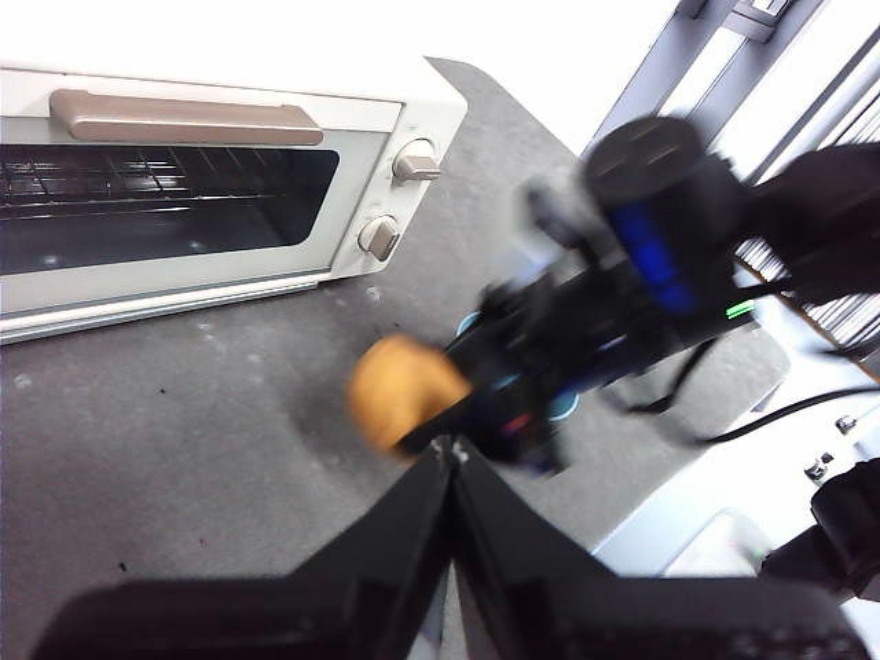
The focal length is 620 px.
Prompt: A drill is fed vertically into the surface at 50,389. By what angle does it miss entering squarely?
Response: 0°

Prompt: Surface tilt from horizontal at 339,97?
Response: 85°

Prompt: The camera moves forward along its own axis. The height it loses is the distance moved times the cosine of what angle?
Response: 52°

